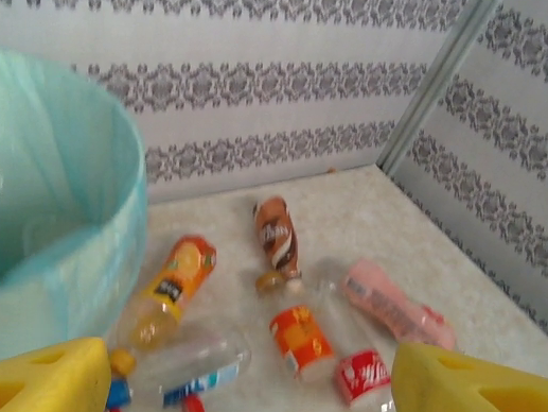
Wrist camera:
Q: Compute the depth of the pale teal bag at (33, 178) in camera coordinates.
A: It's about 0.38 m away.
Q: The spot at (121, 93) and the pale teal bag at (33, 178): distance?
A: The distance is about 0.19 m.
Q: Estimate the distance between the camera and the spot at (384, 208).
A: Approximately 0.85 m.
Q: So how far is the spot at (49, 199) from the spot at (384, 208)?
A: About 0.64 m.
